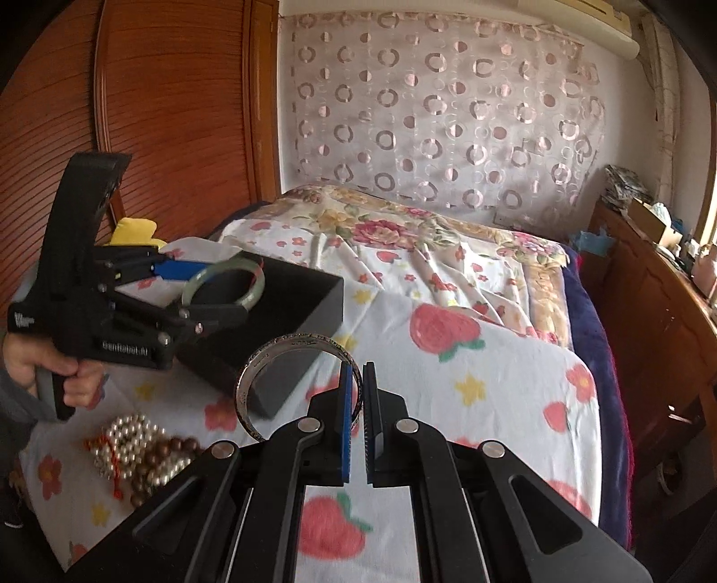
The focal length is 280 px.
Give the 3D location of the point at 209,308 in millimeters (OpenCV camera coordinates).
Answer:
(-91, 4, 153)

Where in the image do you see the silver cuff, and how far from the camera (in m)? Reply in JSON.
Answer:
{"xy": [291, 381], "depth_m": 0.209}

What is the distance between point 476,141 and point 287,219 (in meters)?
1.361

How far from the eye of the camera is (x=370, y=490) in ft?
0.511

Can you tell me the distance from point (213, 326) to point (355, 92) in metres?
2.033

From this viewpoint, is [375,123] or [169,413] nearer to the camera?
[169,413]

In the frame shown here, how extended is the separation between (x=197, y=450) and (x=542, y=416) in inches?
11.29

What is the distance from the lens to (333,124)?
1745 mm

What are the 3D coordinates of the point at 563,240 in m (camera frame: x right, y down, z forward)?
(1.465, -0.441, 1.520)

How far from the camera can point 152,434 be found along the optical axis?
162 millimetres

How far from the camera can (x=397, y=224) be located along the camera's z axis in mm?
1121

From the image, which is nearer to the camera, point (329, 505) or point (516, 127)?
point (329, 505)

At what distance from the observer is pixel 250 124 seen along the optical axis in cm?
100.9

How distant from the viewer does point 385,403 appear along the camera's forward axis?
9.3cm

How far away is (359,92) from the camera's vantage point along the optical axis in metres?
1.525

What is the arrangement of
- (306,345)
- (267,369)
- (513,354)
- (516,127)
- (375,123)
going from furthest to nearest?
(375,123) > (516,127) > (513,354) > (267,369) > (306,345)

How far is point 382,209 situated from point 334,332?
108.0cm

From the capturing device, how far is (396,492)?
154 millimetres

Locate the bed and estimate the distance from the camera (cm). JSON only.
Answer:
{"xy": [493, 381], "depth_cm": 22.5}
